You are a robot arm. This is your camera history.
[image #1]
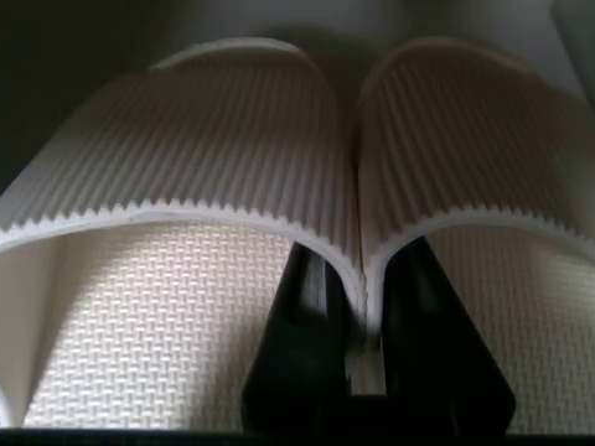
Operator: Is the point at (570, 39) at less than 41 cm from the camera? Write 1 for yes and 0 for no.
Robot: 1
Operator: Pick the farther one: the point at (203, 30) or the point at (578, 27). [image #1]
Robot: point at (203, 30)
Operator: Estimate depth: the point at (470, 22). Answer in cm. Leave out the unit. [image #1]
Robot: 27.1
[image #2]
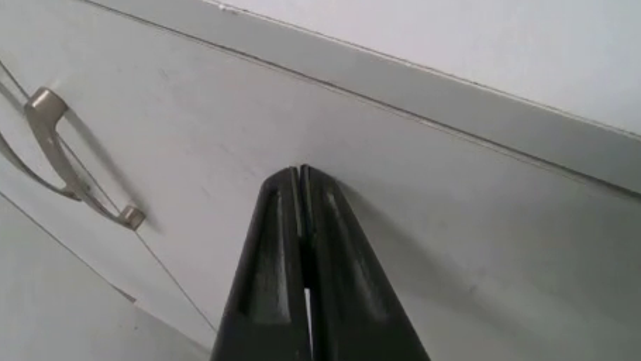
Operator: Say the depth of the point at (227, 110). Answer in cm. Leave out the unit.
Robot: 14.9
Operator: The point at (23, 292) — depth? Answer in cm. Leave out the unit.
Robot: 95.2
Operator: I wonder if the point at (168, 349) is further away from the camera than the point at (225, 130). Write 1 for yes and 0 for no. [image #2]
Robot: 1
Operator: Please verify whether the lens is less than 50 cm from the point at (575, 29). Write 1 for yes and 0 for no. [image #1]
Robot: 1
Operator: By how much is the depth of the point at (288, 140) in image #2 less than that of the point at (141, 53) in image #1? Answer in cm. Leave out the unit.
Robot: 11.9
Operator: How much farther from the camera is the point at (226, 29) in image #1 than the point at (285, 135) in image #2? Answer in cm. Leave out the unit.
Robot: 13.2
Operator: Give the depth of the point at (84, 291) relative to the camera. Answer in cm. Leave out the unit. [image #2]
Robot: 95.5
